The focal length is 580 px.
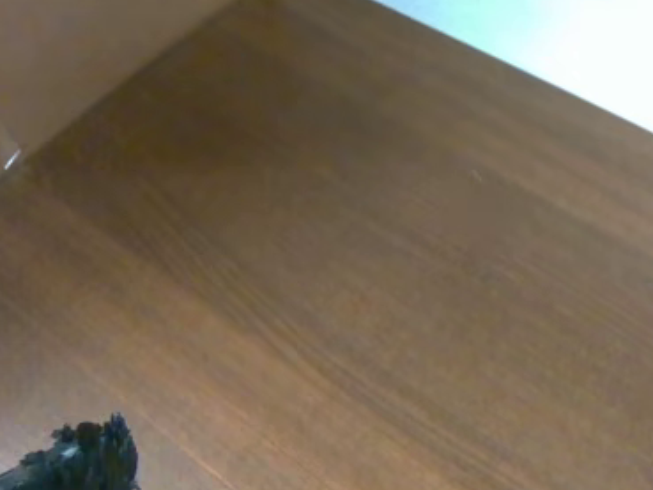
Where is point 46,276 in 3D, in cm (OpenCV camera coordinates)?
(-24.6, 2.9, 55.3)

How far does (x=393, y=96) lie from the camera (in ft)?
2.092

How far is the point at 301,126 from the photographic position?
2.048 ft

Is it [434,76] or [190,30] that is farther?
[190,30]

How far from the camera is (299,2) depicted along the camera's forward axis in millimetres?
734

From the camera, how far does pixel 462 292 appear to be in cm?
50.2

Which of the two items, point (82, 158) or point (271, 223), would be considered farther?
point (82, 158)

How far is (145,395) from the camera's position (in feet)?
1.586

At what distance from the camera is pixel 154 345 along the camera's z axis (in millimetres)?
506

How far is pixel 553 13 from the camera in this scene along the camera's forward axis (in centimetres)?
56.8

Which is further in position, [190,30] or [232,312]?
[190,30]

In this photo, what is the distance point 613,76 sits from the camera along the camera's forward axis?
569mm

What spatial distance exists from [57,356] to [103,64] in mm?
316

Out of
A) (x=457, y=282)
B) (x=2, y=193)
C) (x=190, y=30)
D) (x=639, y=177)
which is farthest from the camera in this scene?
(x=190, y=30)

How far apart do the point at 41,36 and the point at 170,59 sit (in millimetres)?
142

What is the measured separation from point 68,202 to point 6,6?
176 millimetres

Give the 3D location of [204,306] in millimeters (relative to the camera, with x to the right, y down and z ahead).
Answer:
(-104, 54, 521)

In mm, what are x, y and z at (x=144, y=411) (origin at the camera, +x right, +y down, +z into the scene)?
(-142, 132, 477)

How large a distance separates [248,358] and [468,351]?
18.4cm

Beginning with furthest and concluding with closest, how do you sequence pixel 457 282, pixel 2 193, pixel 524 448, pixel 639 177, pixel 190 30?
1. pixel 190 30
2. pixel 2 193
3. pixel 639 177
4. pixel 457 282
5. pixel 524 448

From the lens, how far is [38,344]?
0.518 m

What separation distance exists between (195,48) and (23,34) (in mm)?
184

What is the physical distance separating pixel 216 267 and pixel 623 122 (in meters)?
0.450
